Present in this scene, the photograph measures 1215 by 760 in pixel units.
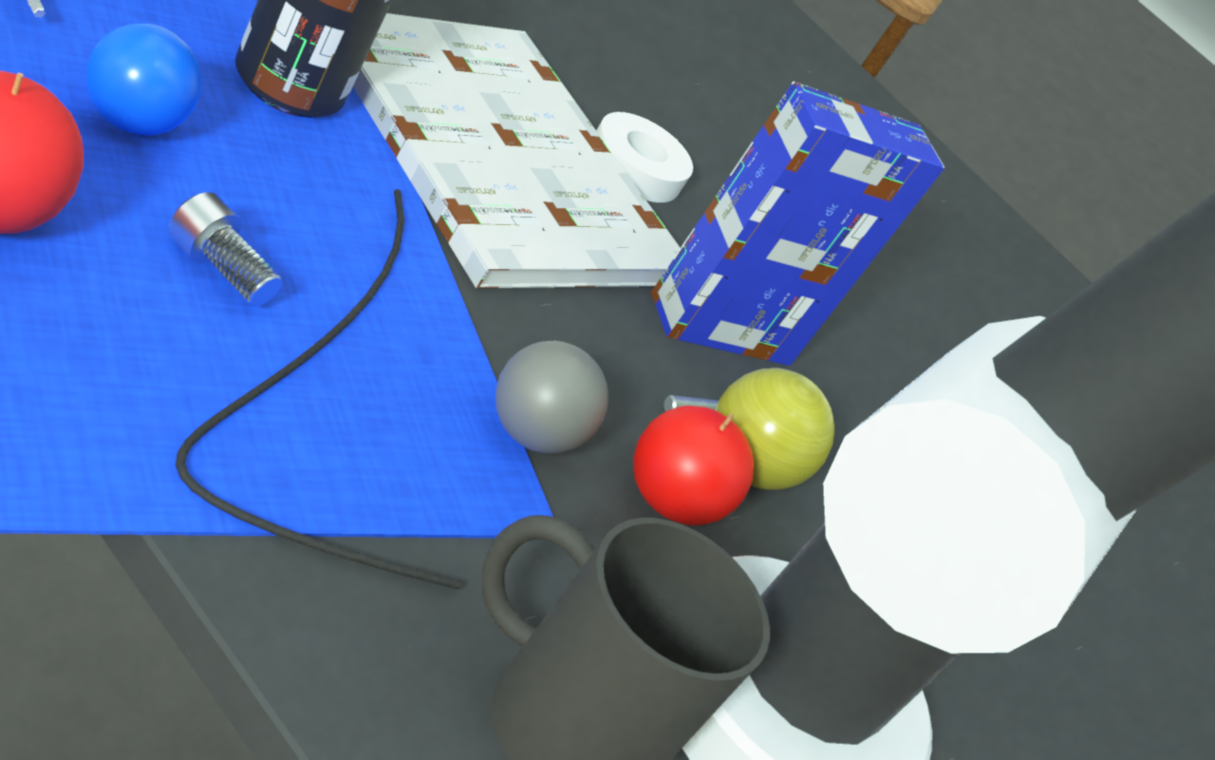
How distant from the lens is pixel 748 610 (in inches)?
24.49

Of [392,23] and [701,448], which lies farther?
[392,23]

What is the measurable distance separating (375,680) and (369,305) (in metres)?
0.233

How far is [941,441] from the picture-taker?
0.568 m

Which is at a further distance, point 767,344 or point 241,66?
point 767,344

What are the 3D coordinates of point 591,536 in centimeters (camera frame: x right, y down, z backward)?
(-0.8, 7.7, -74.8)

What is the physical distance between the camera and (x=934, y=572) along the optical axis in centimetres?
58.6

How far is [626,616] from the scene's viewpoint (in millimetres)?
661

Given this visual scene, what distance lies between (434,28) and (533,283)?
0.227 metres

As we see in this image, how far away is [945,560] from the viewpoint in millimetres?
582

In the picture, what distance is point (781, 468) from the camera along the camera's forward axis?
2.632 ft

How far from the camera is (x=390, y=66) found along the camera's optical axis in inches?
36.84

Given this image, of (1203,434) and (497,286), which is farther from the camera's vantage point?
(497,286)

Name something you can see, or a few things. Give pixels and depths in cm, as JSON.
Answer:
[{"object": "box", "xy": [794, 225], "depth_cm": 85.9}]

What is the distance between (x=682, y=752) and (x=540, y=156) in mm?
416

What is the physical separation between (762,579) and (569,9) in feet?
1.898

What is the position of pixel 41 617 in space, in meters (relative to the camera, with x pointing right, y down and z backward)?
(-0.517, 0.216, -1.378)

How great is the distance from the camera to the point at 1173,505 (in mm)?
1062
